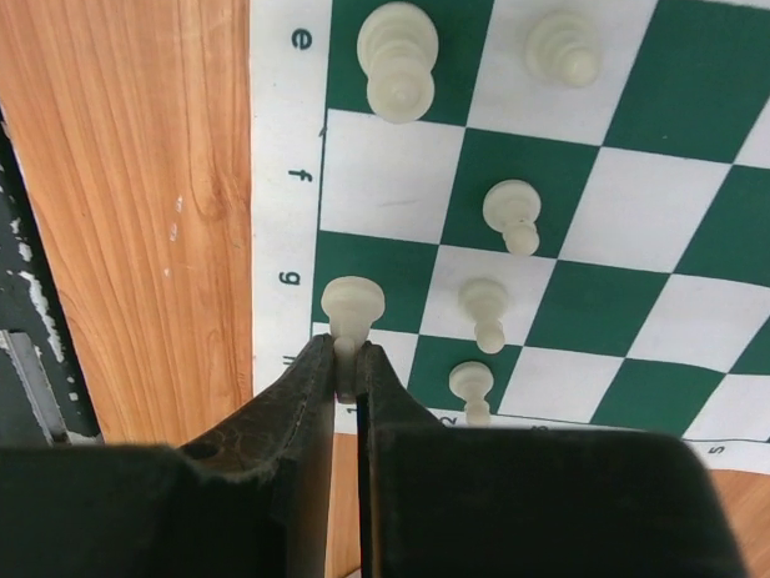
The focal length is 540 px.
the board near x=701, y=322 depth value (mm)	178
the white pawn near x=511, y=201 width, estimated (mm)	14
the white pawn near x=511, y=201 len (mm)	21
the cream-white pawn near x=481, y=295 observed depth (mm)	171
